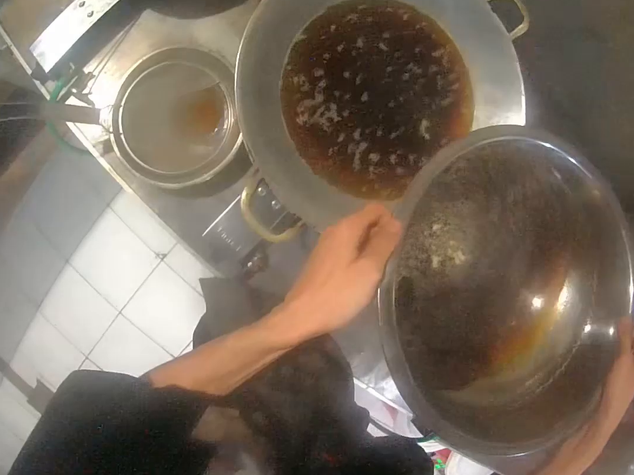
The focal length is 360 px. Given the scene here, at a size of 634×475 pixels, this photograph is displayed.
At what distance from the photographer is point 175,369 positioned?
29.8cm

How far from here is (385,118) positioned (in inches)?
21.35

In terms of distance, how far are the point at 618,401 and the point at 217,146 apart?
731 millimetres

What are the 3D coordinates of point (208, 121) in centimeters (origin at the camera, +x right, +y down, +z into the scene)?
(-19.9, -20.4, 60.8)

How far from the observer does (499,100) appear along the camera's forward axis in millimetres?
520

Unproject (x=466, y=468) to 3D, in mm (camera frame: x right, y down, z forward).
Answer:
(612, 1034, 1261)

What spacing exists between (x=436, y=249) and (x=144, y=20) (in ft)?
2.20

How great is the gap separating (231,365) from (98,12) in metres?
0.64

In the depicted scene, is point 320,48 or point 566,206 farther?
point 320,48

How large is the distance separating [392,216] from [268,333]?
0.487ft

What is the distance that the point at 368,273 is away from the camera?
0.28m

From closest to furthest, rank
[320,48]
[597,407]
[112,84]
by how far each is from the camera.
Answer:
[597,407], [320,48], [112,84]

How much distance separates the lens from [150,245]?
4.033ft

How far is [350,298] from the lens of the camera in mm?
273

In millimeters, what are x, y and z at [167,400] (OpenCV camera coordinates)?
(-126, 134, 259)

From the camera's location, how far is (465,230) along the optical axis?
376 mm

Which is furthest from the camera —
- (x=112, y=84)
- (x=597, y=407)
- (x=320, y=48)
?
(x=112, y=84)

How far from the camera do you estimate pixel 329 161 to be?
1.768 feet

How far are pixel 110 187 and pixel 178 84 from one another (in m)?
0.70

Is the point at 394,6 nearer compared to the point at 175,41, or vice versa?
the point at 394,6

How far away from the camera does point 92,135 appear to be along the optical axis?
589 mm

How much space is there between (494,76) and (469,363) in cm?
45.5
